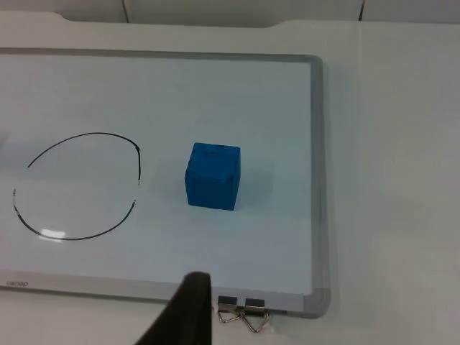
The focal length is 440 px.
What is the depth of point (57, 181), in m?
0.503
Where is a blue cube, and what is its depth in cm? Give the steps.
Location: (213, 176)
Opposite edges: (209, 208), (216, 144)
Apparent size = sqrt((216 - 209)**2 + (208 - 144)**2) = 64 px
True size ~ 6.8 cm
Distance from the camera = focal length * true size / apparent size = 440 * 6.8 / 64 = 46.8 cm
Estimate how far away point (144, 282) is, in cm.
41.4
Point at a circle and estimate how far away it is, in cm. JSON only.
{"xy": [78, 186], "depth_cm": 49.7}
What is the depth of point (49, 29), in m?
0.727
